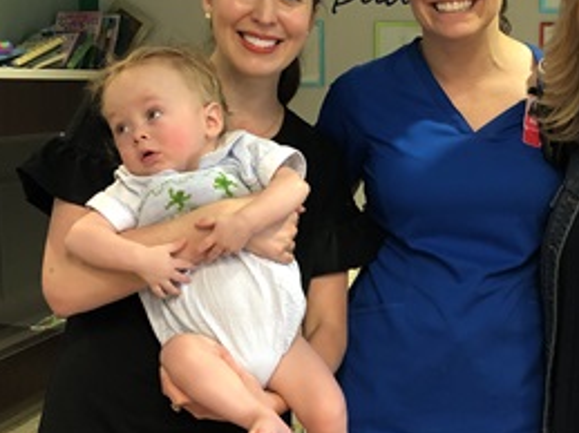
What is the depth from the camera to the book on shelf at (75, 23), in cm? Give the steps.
Edges: (54, 18), (100, 24)
True size across the view ~ 24.7 cm
Size in the image = sqrt((100 - 54)**2 + (24 - 18)**2) = 46 px
Focal length ~ 950 px
Depth = focal length * true size / size in the image = 950 * 24.7 / 46 = 510.1 cm
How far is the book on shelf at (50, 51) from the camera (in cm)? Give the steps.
Edges: (27, 52), (74, 50)
True size across the view ~ 23.5 cm
Size in the image = sqrt((74 - 27)**2 + (52 - 50)**2) = 47 px
Depth = focal length * true size / size in the image = 950 * 23.5 / 47 = 475.0 cm
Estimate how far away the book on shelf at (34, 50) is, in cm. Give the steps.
Edges: (10, 63), (64, 38)
True size across the view ~ 29.1 cm
Size in the image = sqrt((64 - 10)**2 + (63 - 38)**2) = 60 px
Depth = focal length * true size / size in the image = 950 * 29.1 / 60 = 460.8 cm
